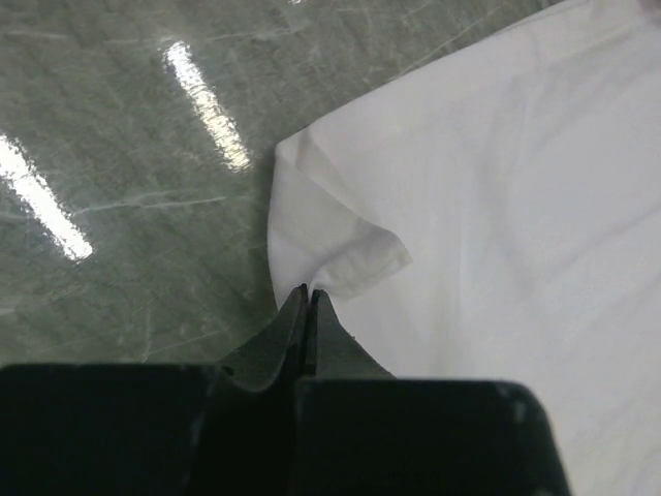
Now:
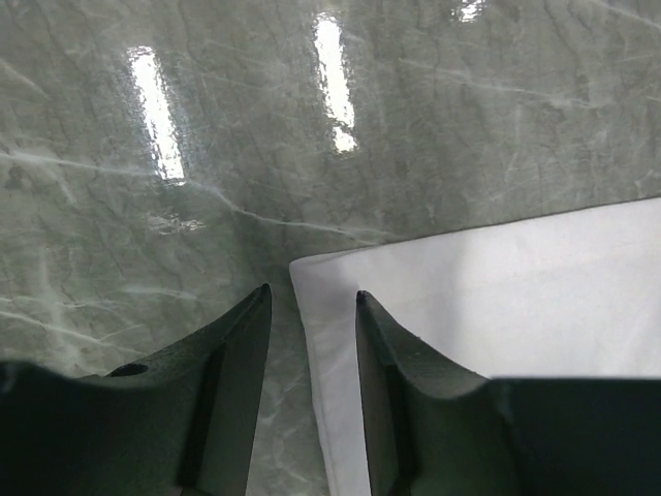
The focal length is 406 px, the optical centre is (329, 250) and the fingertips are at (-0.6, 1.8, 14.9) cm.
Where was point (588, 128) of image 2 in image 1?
[300, 49]
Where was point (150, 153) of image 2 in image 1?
out of view
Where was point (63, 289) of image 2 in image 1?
out of view
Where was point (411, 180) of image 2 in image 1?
[167, 140]
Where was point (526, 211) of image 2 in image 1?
[282, 132]
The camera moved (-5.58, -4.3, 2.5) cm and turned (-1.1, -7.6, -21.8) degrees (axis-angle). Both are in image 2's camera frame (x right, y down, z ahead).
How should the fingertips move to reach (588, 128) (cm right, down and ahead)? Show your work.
Same point in image 1: (300, 49)
Lens distortion: small
Without the rotation = (300, 49) rotated by (1.1, 7.6, 21.8) degrees = (433, 51)
Shift in x = 433 - 588 = -155 px
Pixels from centre = 433 - 329 = 104 px
Depth = (focal length · move right - pixels from centre · move ahead) / shift = (406 · (-5.58) - 104 · 2.5) / (-155) = (-2265.48 - 260) / (-155) = -2525.48 / (-155) = 16.3 cm
Right of the camera ≈ 10.6 cm
Down from the camera ≈ -5.0 cm
From the fingertips = (right, down, depth) - fingertips = (10.6, -5.0, 16.3) - (-0.6, 1.8, 14.9) = (11.2, -6.8, 1.4) cm
Between the fingers? no
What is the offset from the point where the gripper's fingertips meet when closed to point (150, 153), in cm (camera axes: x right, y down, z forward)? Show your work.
Same point in image 1: out of view, so can't triangulate
Estimated depth ≈ 14.0 cm
Right of the camera = (x - centre x) · depth / focal length = (150 - 329) · 14.0 / 406 = -6.2 cm
Down from the camera = (y - centre y) · depth / focal length = (153 - 250) · 14.0 / 406 = -3.3 cm
From the fingertips = (right, down, depth) - fingertips = (-6.2, -3.3, 14.0) - (-0.6, 1.8, 14.9) = (-5.6, -5.1, -0.9) cm
Between the fingers? no
